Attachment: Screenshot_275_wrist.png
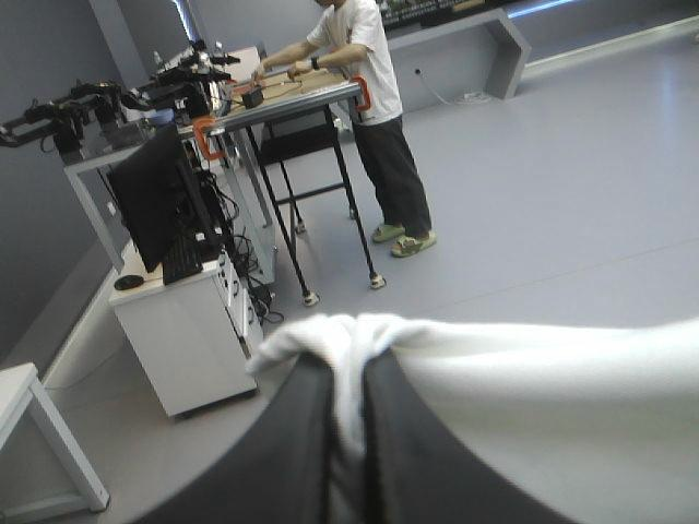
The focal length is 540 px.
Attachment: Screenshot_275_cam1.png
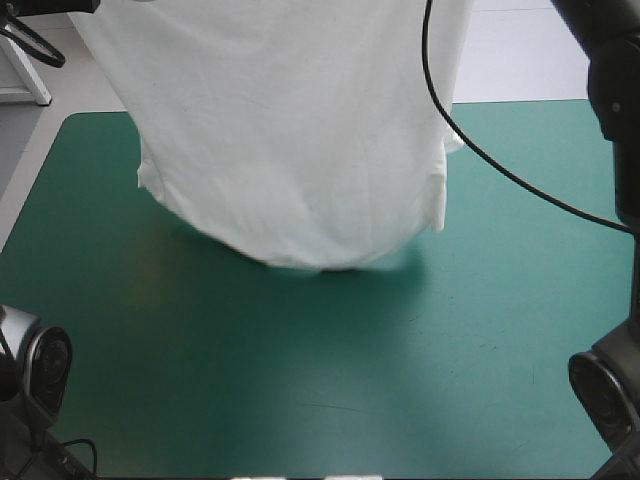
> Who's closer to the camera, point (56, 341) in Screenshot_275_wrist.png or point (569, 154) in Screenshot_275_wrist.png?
Point (56, 341) in Screenshot_275_wrist.png, I think.
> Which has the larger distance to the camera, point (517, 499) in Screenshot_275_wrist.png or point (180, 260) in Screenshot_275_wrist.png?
Point (180, 260) in Screenshot_275_wrist.png is farther.
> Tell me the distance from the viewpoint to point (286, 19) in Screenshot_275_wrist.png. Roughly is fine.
Looks like 5.2 meters.
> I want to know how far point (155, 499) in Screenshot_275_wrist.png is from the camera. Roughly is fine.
2.0 meters, roughly.
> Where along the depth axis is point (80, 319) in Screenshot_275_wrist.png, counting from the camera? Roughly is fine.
Point (80, 319) in Screenshot_275_wrist.png sits about 3.6 meters away.
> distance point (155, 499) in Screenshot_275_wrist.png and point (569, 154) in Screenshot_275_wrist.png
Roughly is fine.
3.4 meters
